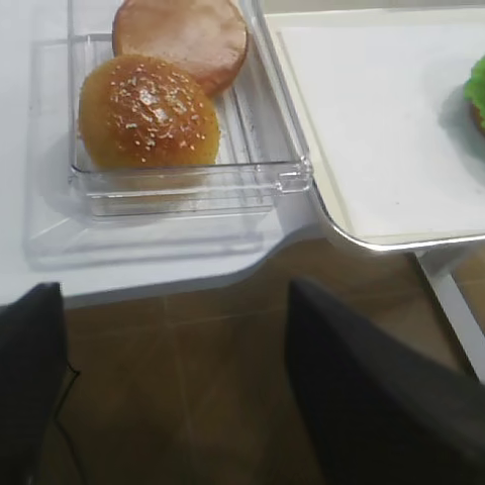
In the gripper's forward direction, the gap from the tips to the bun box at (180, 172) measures 155 mm.
